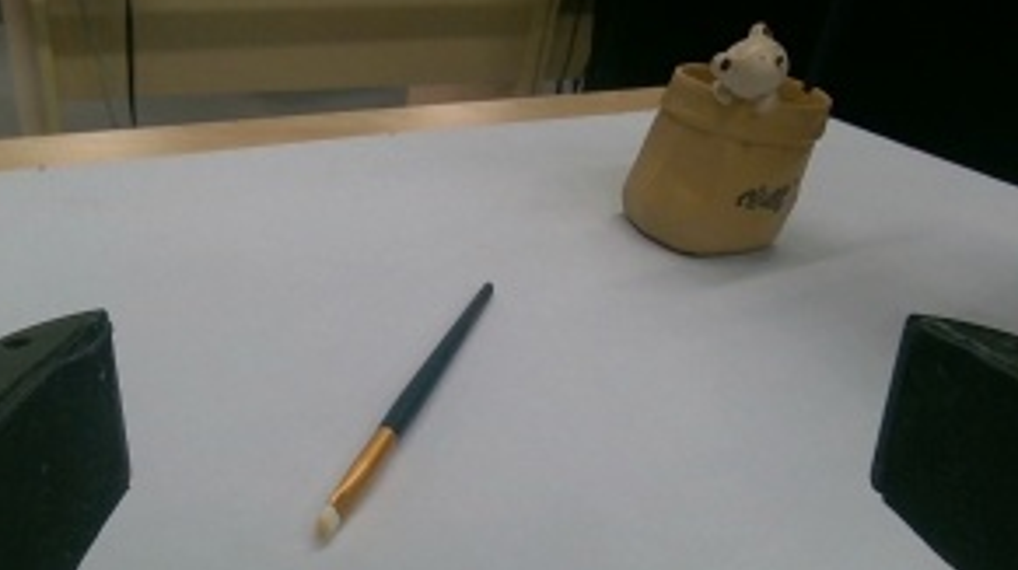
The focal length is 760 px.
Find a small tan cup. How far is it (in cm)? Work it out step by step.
Position in the image: (725, 152)
Edges: (686, 250), (749, 102)
Size in the image = √((749 − 686)² + (250 − 102)²) = 161 px
Physical size ≈ 7.2 cm
Distance = focal length × physical size ÷ size in the image = 760 × 7.2 ÷ 161 = 34.0 cm
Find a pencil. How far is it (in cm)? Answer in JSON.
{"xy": [407, 407], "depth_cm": 24.0}
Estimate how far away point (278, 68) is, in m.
1.653
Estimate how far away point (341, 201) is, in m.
0.379
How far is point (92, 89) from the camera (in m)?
1.483
